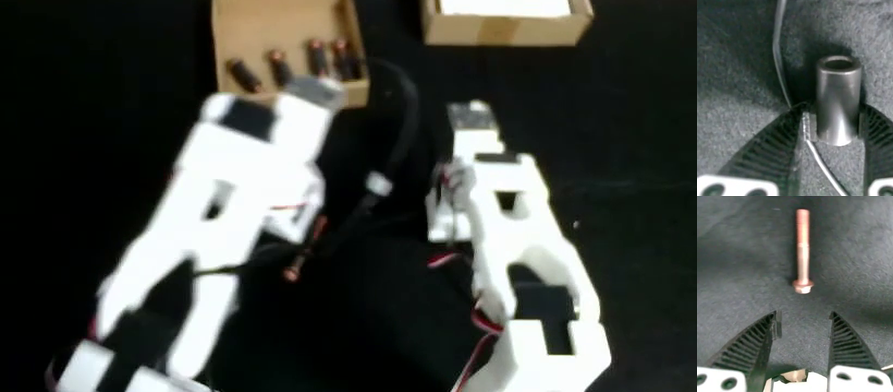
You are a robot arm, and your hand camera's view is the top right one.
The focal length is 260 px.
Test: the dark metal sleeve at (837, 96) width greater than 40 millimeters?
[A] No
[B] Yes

[A]

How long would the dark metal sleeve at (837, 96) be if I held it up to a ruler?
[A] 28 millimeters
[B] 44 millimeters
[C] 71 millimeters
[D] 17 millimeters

[B]

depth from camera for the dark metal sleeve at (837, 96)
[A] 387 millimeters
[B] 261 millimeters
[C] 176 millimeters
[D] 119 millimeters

[D]

